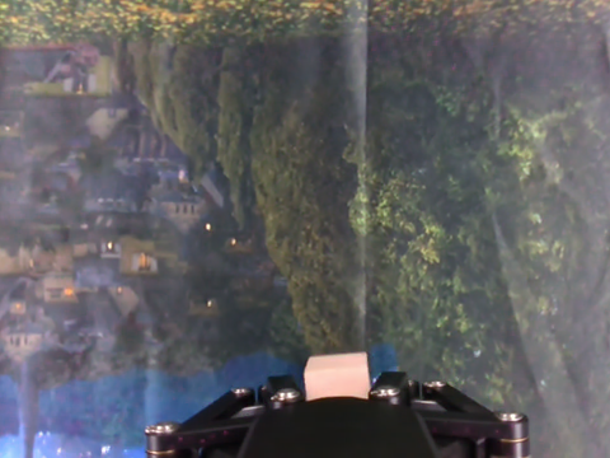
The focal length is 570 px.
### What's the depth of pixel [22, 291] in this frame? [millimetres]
300 mm.

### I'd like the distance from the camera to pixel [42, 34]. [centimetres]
30.0 cm.

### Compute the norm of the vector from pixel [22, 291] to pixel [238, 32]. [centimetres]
17.0 cm.

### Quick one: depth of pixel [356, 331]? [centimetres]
28.7 cm.

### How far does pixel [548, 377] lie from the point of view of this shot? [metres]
0.280 m.

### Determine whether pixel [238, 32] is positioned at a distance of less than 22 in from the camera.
Yes.

